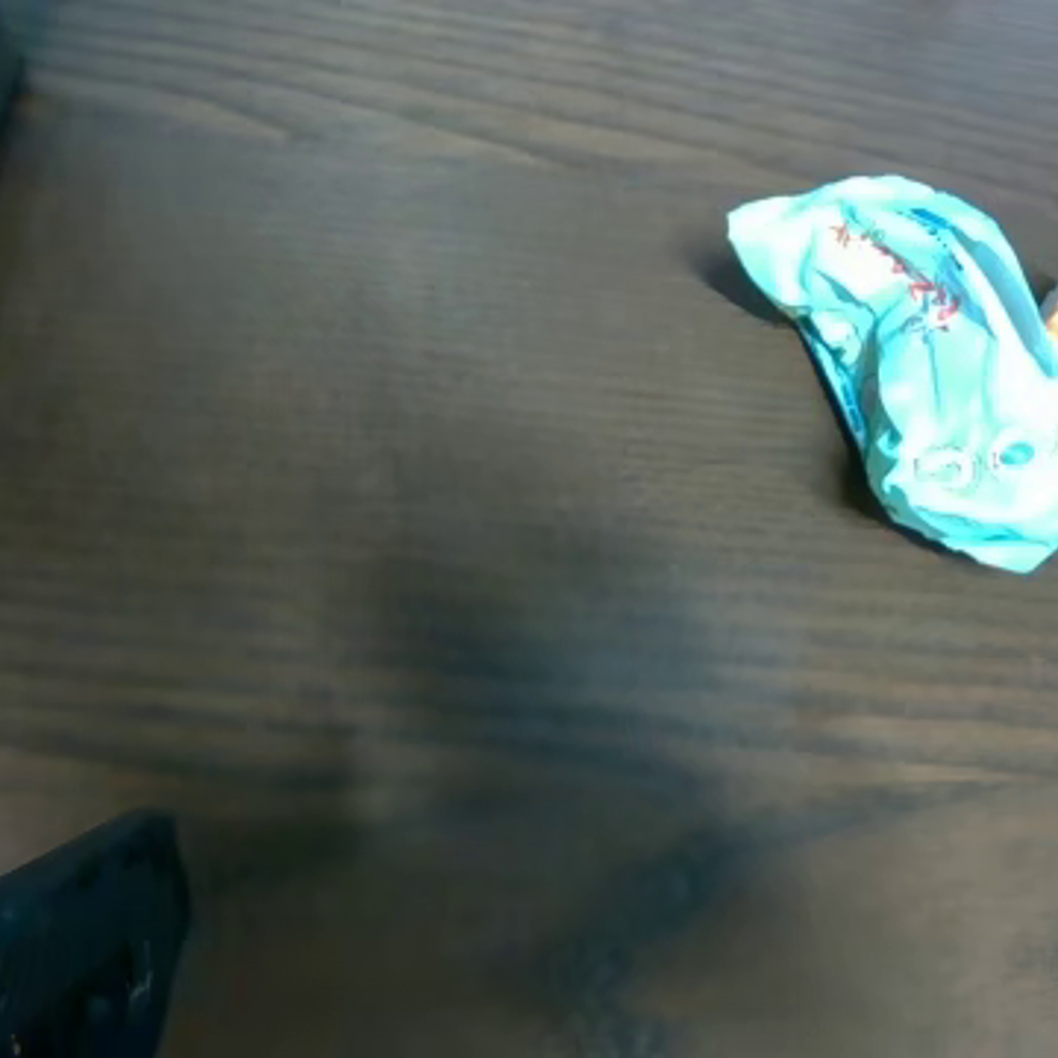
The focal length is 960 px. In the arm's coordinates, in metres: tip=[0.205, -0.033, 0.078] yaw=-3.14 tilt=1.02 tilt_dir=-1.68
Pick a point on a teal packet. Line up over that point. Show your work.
Teal packet: at (880, 263)
Spot straight below the gripper: (531, 972)
Offset right in the picture ≈ 0.069 m
Offset up in the picture ≈ 0.151 m
Picture right, in the arm's axes = (cos(yaw), sin(yaw)) = (cos(-3.14), sin(-3.14)) = (-1.000, -0.002)
Picture up, in the arm's axes = (-sin(yaw), cos(yaw)) = (0.002, -1.000)
Move = offset right · picture right + offset up · picture up = 0.069 · (-1.000, -0.002) + 0.151 · (0.002, -1.000) = (-0.069, -0.151) m
New position = tip + move = (0.205, -0.033) + (-0.069, -0.151) = (0.136, -0.184) m
Distance to move = √((-0.069)² + (-0.151)²) = 0.166 m
Lined up already (within 0.02 m)? 0.166 ≥ 0.02, so no
